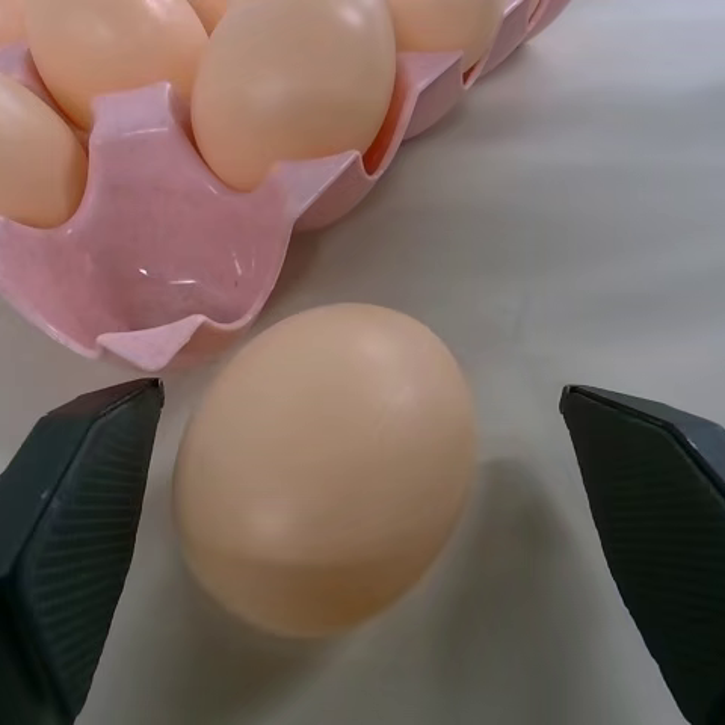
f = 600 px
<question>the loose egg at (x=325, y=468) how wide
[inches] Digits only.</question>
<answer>1.6</answer>
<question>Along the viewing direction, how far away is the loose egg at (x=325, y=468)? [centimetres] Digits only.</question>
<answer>7.4</answer>
